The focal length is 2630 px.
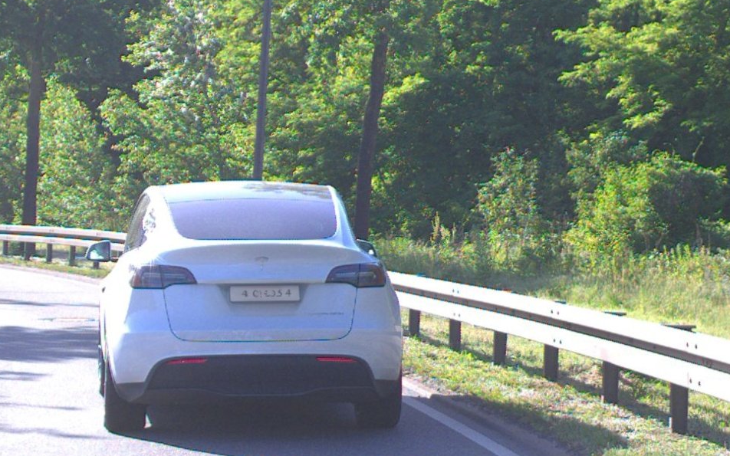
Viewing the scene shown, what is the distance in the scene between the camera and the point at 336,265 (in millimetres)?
15868

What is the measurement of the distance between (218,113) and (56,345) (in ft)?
139

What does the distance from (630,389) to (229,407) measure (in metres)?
3.22

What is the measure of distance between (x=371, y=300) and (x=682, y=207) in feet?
112

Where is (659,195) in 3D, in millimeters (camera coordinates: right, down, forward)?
(5402, -581, 48128)

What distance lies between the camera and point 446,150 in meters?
61.8

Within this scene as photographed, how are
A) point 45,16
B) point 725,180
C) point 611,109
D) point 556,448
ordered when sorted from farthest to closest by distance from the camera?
point 611,109
point 45,16
point 725,180
point 556,448

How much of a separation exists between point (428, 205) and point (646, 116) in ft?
18.2

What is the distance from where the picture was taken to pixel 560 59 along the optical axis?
6138cm

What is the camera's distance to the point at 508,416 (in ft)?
57.1

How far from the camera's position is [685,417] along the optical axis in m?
17.0

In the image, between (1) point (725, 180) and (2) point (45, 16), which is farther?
(2) point (45, 16)

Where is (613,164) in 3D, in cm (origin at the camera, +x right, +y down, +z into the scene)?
(530, -135, 5602)

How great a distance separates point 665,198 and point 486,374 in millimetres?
28147

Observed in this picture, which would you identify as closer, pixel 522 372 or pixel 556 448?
pixel 556 448

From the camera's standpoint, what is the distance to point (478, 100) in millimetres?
62032

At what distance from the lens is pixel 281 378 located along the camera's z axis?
15770 millimetres

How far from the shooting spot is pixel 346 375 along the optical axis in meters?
15.9

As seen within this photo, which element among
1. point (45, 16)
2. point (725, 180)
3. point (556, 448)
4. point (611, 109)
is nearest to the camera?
point (556, 448)

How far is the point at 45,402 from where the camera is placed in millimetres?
19309

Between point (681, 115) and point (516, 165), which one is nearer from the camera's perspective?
point (681, 115)

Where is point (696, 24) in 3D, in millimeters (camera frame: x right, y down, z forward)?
(6993, -4283, 55333)

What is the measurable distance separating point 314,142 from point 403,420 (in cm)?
4676
